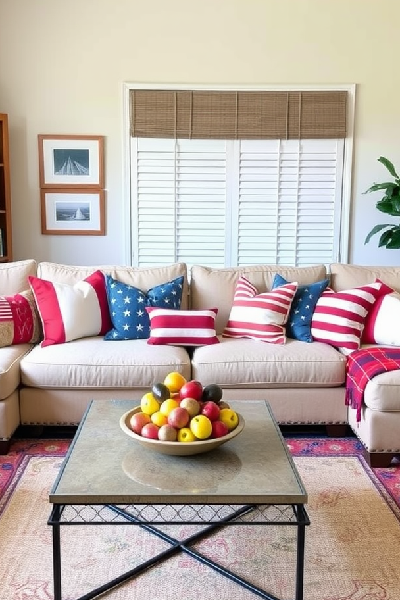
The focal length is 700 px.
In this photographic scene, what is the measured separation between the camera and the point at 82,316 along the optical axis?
4129 millimetres

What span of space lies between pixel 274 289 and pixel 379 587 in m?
2.07

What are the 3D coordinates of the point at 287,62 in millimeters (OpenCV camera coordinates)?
(670, -1818, 5371)

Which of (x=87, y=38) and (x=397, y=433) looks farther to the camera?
(x=87, y=38)

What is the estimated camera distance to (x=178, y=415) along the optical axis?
256 cm

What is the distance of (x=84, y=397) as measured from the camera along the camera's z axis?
152 inches

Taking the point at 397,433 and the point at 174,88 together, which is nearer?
the point at 397,433

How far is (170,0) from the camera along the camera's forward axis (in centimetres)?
526

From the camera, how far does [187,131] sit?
541cm

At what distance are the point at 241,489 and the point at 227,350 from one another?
5.44ft

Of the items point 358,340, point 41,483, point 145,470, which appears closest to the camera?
point 145,470

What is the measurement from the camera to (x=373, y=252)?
18.5ft

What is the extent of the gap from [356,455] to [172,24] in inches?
136

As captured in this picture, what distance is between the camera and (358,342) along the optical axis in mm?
4066

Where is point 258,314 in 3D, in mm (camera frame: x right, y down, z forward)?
(349, 84, 4170)

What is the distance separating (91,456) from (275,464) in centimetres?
68

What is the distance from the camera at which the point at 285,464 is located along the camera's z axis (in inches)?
101

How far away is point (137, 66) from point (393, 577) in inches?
161

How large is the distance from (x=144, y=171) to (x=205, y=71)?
891 mm

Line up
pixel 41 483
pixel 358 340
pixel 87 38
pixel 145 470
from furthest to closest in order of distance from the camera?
pixel 87 38 → pixel 358 340 → pixel 41 483 → pixel 145 470

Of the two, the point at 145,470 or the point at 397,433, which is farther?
the point at 397,433

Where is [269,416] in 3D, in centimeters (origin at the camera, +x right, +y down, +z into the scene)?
(30, 51, 307)

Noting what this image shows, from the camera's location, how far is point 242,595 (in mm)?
2501
